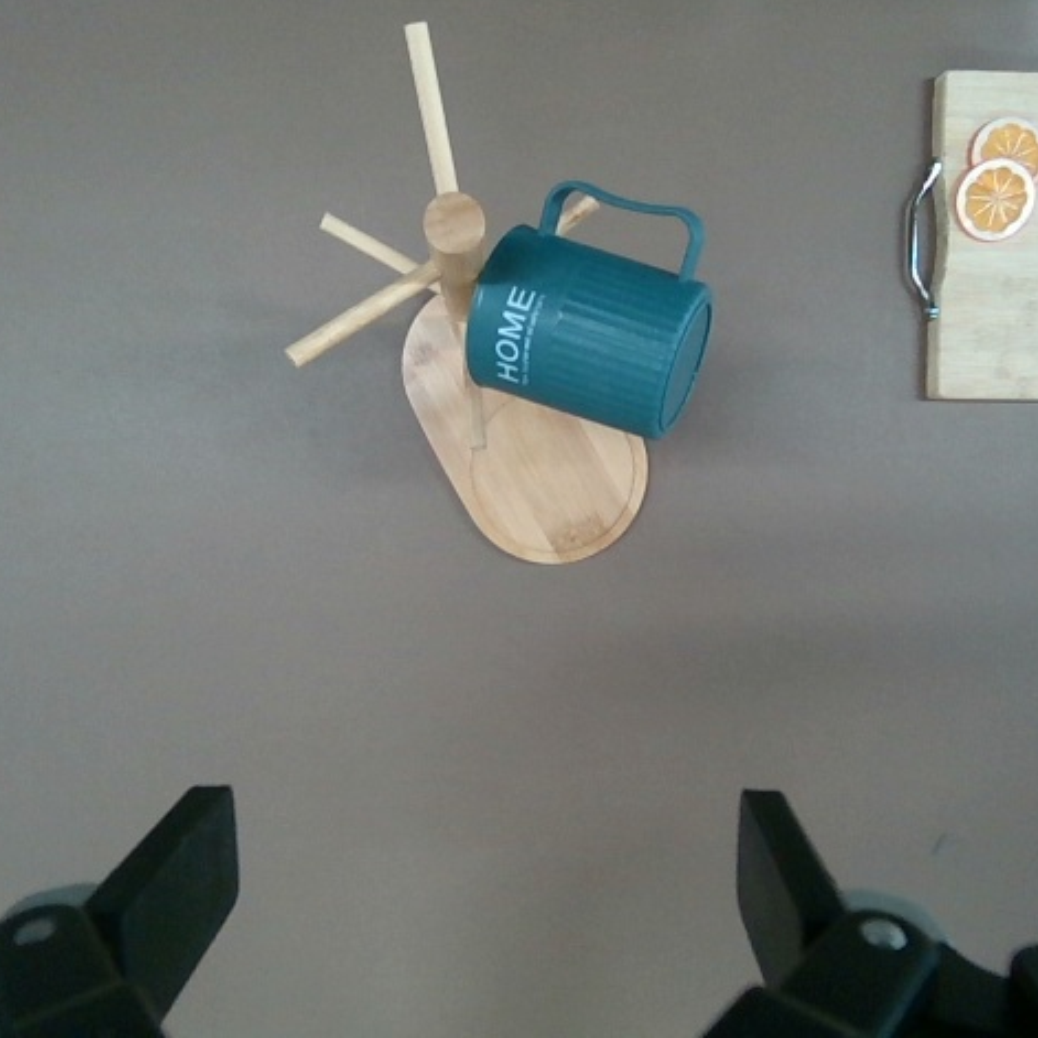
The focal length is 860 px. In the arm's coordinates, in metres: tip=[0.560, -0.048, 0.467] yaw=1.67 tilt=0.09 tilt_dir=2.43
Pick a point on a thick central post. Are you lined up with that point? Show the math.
Thick central post: at (457, 223)
Where the gripper would land: (487, 585)
Offset right in the image: about -0.009 m
Offset up in the image: about 0.174 m
Image right, in the arm's axes = (cos(yaw), sin(yaw)) = (cos(1.67), sin(1.67)) = (-0.099, 0.995)
Image up, in the arm's axes = (-sin(yaw), cos(yaw)) = (-0.995, -0.099)
Move = offset right * image right + offset up * image up = -0.009 * (-0.099, 0.995) + 0.174 * (-0.995, -0.099) = (-0.172, -0.026) m
Goal = tip + move = (0.560, -0.048) + (-0.172, -0.026) = (0.388, -0.074) m
Length of the move = sqrt((-0.172)^2 + (-0.026)^2) = 0.174 m
Lined up (within 0.02 m)? 0.174 >= 0.02, so no
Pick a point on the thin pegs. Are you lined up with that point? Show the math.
Thin pegs: at (428, 109)
Where the gripper would land: (487, 585)
Offset right in the image: about -0.020 m
Offset up in the image: about 0.230 m
Image right, in the arm's axes = (cos(yaw), sin(yaw)) = (cos(1.67), sin(1.67)) = (-0.099, 0.995)
Image up, in the arm's axes = (-sin(yaw), cos(yaw)) = (-0.995, -0.099)
Move = offset right * image right + offset up * image up = -0.020 * (-0.099, 0.995) + 0.230 * (-0.995, -0.099) = (-0.227, -0.043) m
Goal = tip + move = (0.560, -0.048) + (-0.227, -0.043) = (0.333, -0.091) m
Length of the move = sqrt((-0.227)^2 + (-0.043)^2) = 0.231 m
Lined up (within 0.02 m)? 0.231 >= 0.02, so no
